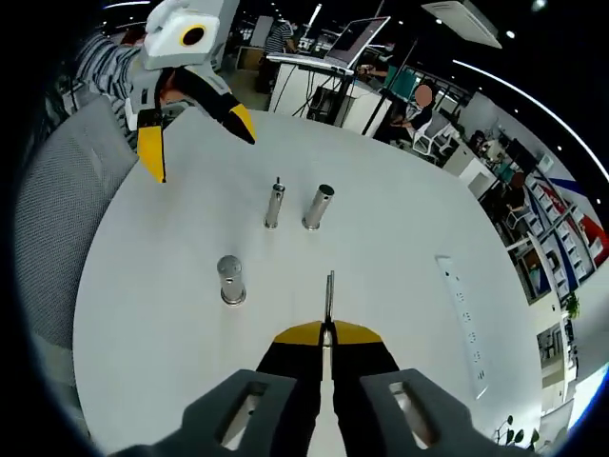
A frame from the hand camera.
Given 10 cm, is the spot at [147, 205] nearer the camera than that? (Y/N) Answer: N.
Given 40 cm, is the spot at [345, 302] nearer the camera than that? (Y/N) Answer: Y.
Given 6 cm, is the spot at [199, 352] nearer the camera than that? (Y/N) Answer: N.
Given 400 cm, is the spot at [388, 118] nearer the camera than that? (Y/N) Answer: Y.
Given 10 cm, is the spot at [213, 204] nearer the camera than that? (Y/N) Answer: N.
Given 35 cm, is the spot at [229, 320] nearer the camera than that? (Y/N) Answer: Y.
